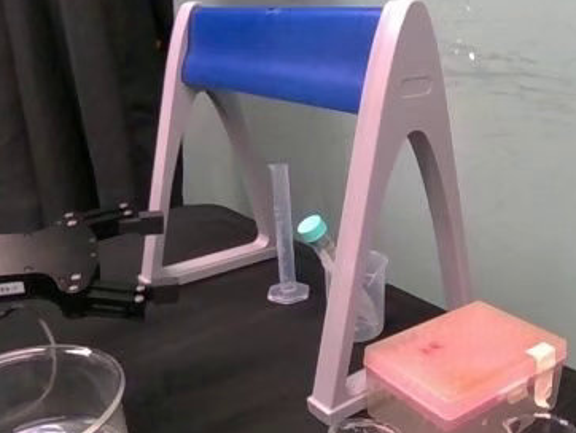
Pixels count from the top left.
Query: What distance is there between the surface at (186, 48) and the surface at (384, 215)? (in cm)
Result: Looks like 51.0 cm.
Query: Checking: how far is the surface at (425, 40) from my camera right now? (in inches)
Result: Roughly 15.5 in.
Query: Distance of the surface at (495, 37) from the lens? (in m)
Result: The depth is 0.778 m.
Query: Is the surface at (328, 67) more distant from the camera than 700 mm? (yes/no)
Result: No.
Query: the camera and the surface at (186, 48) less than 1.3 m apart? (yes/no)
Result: Yes.
